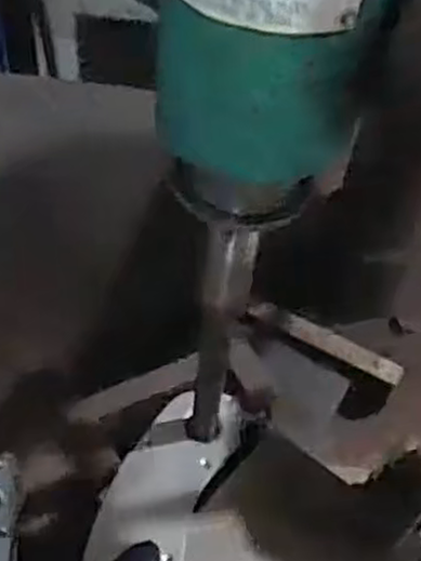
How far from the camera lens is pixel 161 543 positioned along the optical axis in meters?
0.490

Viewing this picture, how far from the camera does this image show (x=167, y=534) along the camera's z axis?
19.42 inches

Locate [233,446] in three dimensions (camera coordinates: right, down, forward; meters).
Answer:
(0.015, 0.112, 0.540)

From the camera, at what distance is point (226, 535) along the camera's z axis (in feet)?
1.647

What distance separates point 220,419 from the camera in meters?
0.547

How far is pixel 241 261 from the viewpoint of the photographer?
1.310 feet

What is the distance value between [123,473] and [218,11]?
1.104 ft

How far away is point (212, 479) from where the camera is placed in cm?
52.4

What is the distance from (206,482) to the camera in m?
0.521

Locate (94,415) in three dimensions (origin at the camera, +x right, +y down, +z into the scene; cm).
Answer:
(-7.7, 9.0, 52.7)

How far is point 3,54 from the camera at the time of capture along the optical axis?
1.250m

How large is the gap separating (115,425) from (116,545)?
81 millimetres

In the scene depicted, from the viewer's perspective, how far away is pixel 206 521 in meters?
0.504

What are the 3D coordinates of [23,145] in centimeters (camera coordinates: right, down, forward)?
(-19.5, -14.0, 84.3)
